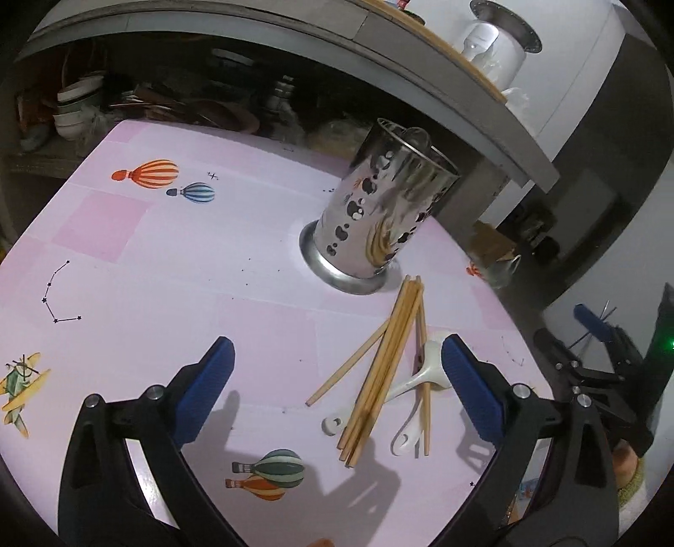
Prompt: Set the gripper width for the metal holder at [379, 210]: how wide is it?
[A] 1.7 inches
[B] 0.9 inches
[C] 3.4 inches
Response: C

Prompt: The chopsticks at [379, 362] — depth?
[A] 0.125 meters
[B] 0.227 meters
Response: B

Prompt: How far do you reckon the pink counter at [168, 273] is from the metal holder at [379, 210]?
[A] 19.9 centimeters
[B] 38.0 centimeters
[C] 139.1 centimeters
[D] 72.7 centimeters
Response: A

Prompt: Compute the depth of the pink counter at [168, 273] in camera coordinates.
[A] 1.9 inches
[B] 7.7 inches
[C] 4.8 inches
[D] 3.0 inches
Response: B

